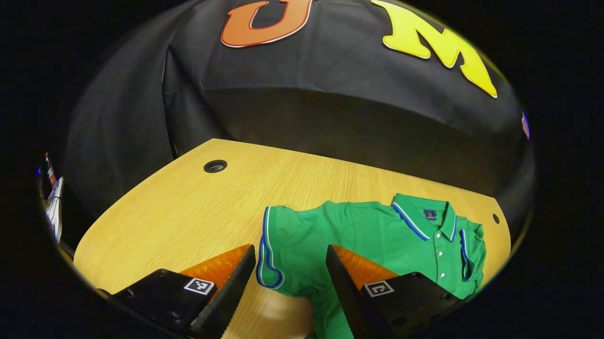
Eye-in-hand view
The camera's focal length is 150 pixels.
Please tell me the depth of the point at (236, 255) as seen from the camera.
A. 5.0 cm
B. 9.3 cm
B

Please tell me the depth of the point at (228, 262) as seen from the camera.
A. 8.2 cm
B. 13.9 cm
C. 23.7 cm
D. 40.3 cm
A

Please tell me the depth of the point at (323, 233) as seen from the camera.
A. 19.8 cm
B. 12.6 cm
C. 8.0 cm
A

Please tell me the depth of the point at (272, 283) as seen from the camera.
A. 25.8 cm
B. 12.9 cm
B

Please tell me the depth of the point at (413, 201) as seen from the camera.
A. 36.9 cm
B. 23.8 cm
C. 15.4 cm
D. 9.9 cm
B

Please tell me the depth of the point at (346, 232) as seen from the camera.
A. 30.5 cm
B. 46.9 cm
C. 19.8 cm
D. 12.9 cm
C

